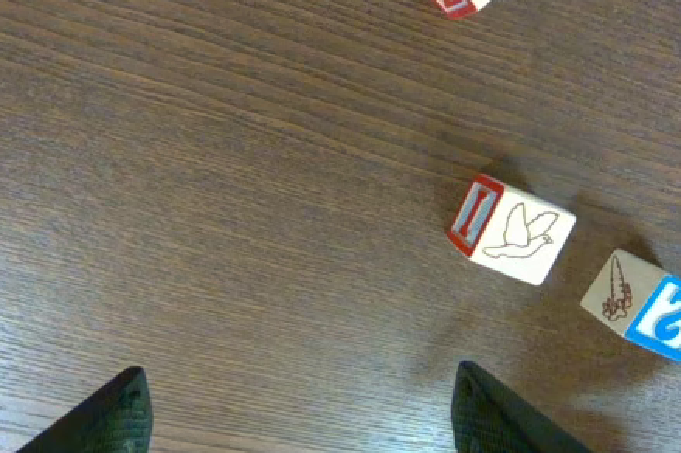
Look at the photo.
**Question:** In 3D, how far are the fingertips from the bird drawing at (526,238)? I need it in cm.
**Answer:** The gap is 12.3 cm.

